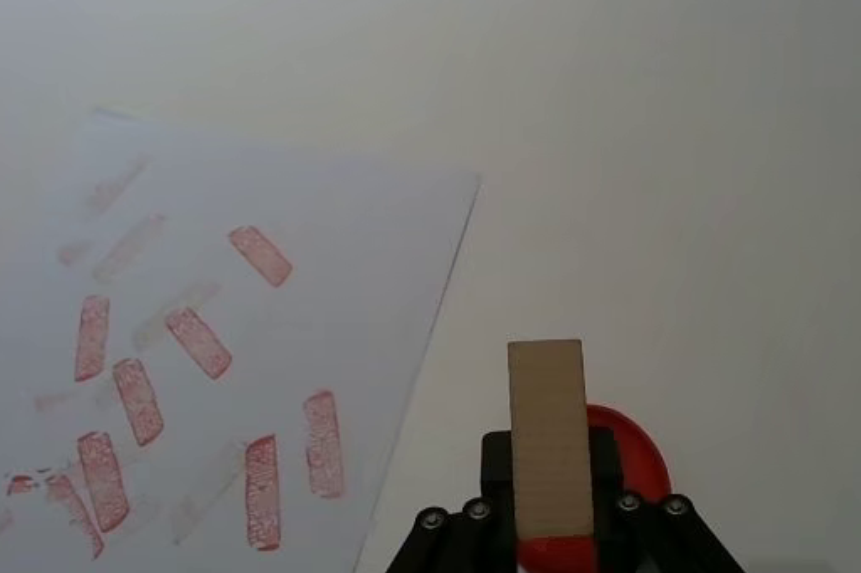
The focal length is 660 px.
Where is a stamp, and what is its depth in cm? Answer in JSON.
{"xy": [325, 447], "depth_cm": 25.7}
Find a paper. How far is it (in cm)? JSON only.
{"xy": [221, 299], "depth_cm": 29.1}
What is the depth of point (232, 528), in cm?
24.5
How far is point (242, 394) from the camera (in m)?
0.27
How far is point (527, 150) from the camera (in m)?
0.32
